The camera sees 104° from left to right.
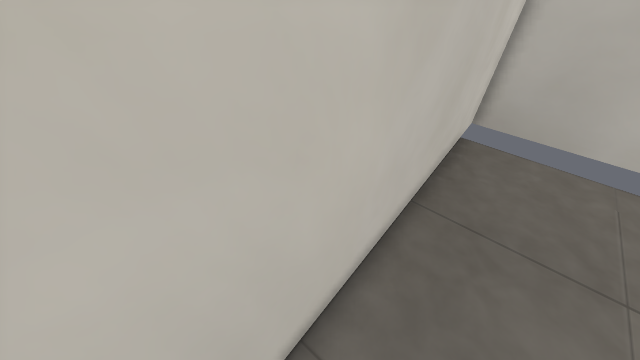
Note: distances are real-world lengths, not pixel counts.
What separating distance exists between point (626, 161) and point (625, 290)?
0.372 metres

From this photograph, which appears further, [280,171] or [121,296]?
[280,171]

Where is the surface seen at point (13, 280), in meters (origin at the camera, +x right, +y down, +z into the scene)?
(-0.078, 0.026, 0.064)

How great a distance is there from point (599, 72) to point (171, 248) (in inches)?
30.79

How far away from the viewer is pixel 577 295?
33.6 centimetres

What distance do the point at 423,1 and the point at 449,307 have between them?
33.8cm

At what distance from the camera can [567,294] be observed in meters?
0.337

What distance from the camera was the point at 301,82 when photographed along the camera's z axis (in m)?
0.114

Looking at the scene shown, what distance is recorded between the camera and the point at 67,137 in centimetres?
6.0

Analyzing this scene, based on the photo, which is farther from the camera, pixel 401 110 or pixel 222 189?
pixel 401 110

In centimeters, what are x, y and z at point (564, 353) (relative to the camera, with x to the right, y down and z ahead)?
(27.9, 19.8, 28.6)

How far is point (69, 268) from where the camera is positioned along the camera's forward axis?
0.073m

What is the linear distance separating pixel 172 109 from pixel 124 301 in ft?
0.238

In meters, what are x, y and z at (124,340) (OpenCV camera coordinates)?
(-0.077, 0.063, 0.099)

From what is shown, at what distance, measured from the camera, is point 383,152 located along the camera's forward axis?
24.0cm

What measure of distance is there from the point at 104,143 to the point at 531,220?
56.8cm

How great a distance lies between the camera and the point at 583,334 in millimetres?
301

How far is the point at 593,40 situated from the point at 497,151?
0.257 meters

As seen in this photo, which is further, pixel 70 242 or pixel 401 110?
pixel 401 110

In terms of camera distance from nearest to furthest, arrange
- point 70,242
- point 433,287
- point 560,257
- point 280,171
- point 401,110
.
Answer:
point 70,242 < point 280,171 < point 401,110 < point 433,287 < point 560,257

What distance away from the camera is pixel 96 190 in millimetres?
70

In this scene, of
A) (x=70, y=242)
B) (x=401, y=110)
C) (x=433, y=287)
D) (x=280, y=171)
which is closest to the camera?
(x=70, y=242)

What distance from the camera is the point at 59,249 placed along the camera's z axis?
0.226 feet
